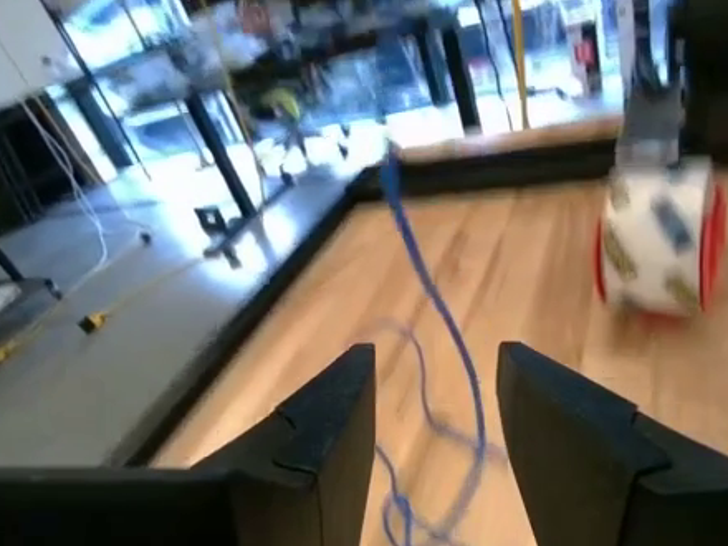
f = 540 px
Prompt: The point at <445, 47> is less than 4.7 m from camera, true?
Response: yes

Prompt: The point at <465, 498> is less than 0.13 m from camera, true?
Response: no

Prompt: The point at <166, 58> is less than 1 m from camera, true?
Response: no

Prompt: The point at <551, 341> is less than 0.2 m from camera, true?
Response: no

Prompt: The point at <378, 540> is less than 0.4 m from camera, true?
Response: yes

